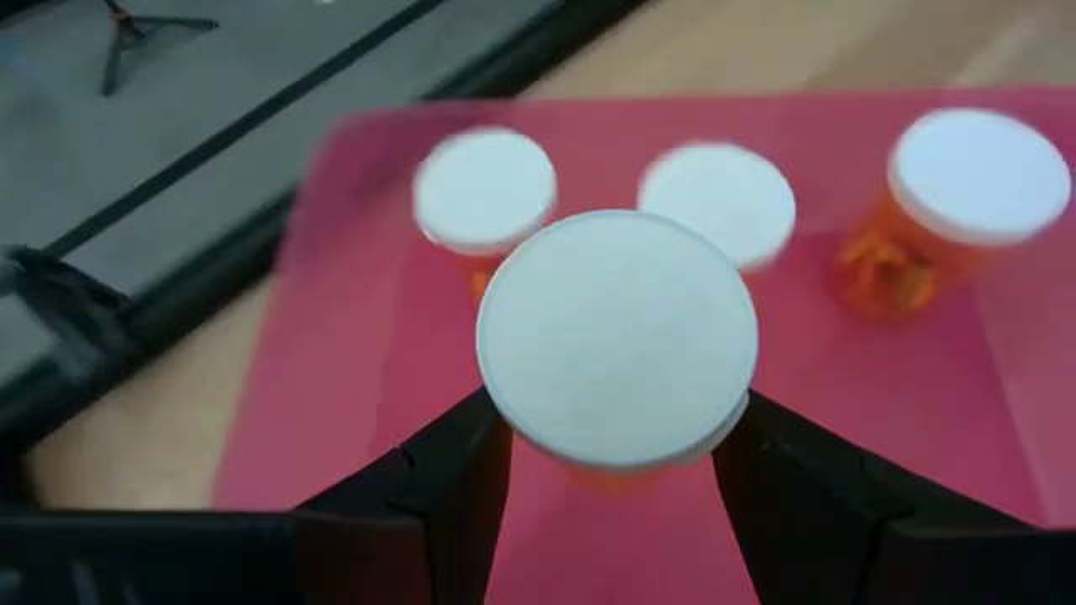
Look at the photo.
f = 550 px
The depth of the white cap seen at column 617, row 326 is 8 cm.
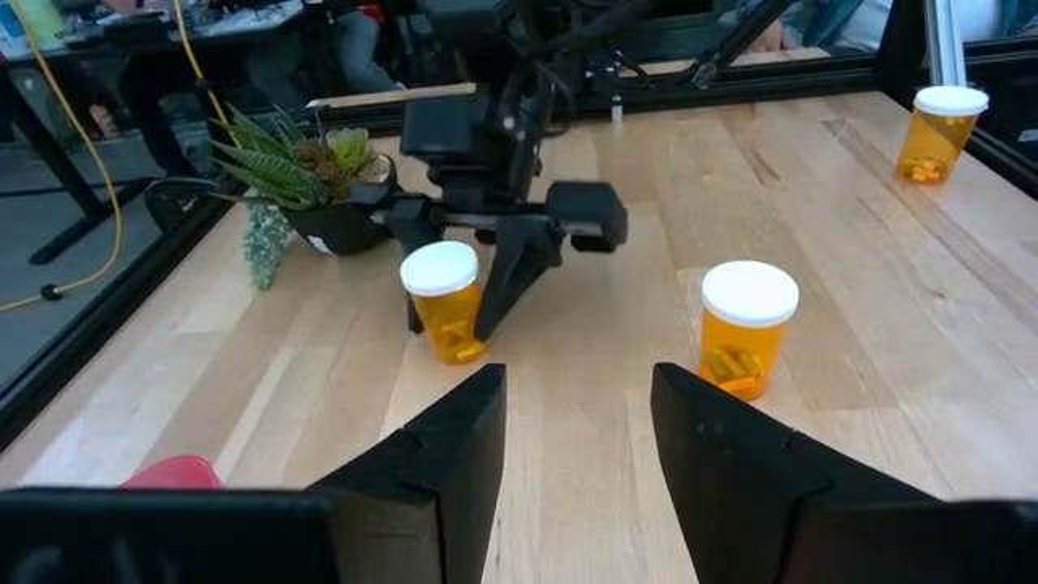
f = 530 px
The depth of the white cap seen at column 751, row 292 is 26 cm.
